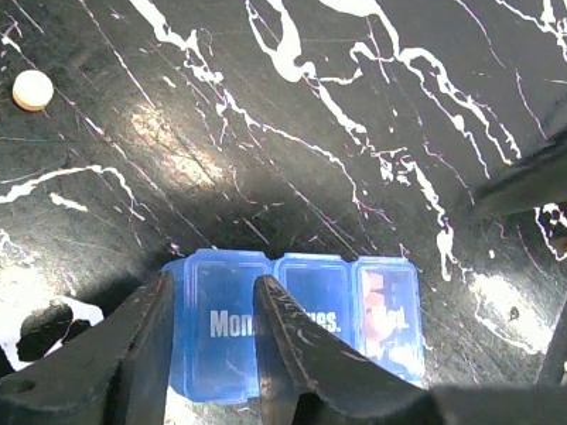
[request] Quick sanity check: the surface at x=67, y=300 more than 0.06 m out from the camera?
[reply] Yes.
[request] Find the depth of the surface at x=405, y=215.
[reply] 22.4 cm.
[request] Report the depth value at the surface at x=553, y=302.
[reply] 27.3 cm.
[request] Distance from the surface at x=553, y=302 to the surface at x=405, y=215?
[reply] 10.1 cm.
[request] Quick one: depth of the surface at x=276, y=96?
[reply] 19.7 cm.
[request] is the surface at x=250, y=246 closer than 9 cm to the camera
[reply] No.
